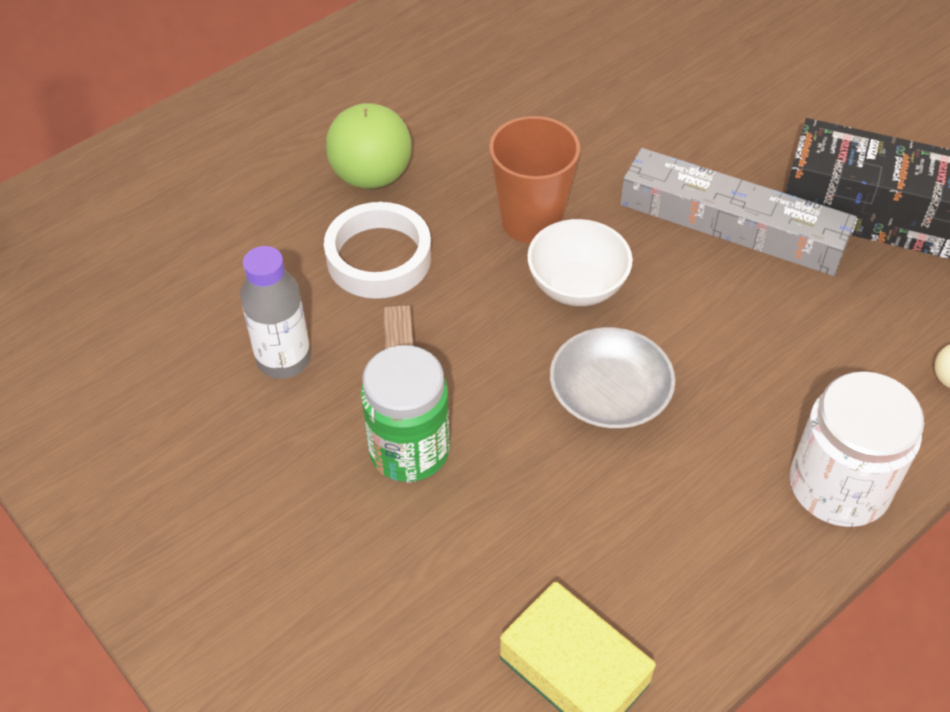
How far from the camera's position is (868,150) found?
1.101m

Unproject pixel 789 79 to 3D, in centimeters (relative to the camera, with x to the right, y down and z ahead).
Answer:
(32.5, -28.6, 126.2)

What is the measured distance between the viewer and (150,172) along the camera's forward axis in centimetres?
118.4

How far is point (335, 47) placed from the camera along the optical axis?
1296 mm

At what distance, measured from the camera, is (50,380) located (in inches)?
40.72

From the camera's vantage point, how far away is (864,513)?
3.035 ft

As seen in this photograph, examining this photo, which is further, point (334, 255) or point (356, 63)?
point (356, 63)

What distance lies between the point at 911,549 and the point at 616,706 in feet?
4.269

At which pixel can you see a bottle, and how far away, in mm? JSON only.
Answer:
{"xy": [274, 315], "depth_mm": 967}

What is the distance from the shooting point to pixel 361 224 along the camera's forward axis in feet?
3.703

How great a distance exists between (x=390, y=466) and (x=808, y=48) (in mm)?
678

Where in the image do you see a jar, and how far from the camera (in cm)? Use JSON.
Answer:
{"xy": [406, 413], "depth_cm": 89.3}

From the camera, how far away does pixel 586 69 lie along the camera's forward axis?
4.177 feet

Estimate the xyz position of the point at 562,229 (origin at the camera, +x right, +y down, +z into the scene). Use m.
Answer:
(0.078, -0.113, 1.096)

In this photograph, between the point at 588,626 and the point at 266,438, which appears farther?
the point at 266,438

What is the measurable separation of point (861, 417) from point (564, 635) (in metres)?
0.266

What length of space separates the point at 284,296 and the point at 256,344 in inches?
2.45

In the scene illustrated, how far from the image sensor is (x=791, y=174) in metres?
1.097

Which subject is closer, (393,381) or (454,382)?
(393,381)
